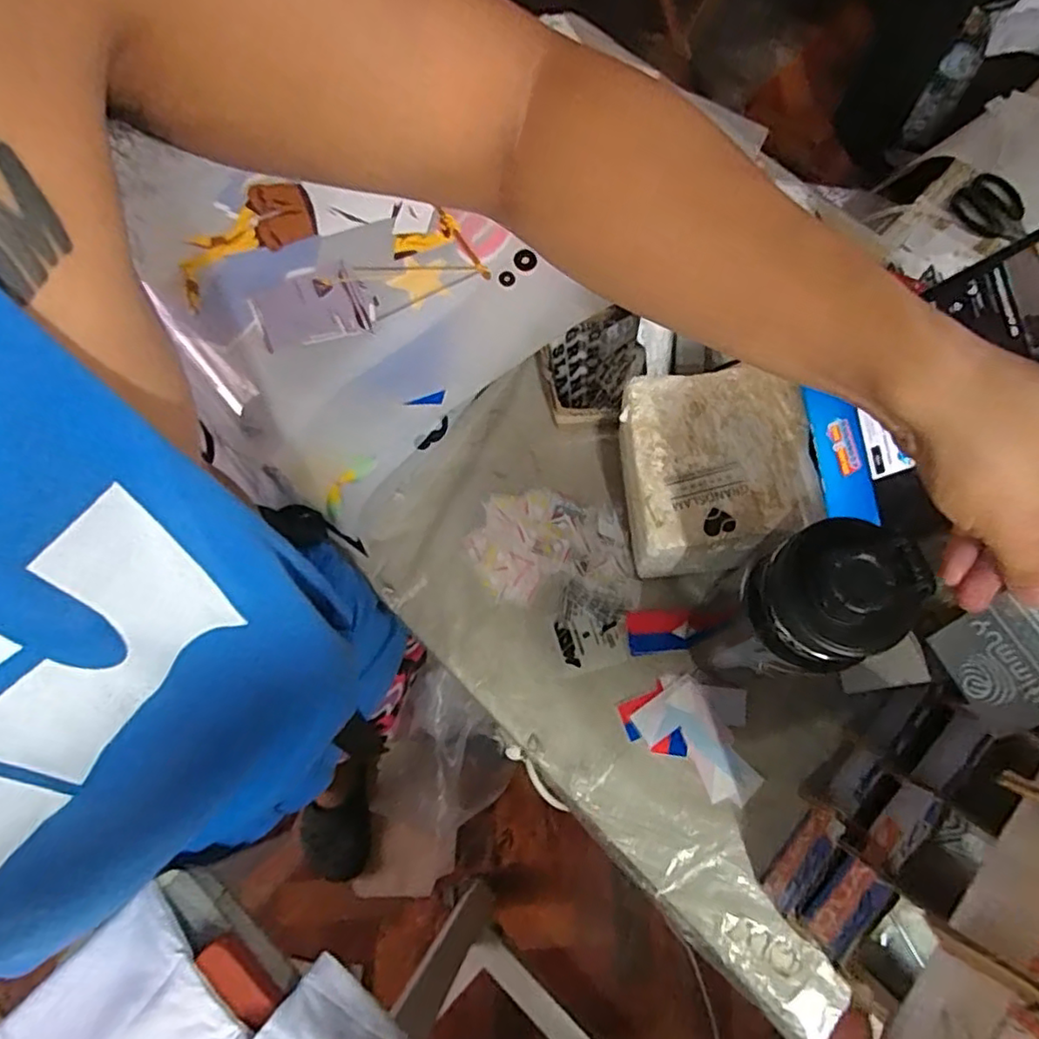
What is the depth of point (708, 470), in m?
0.457
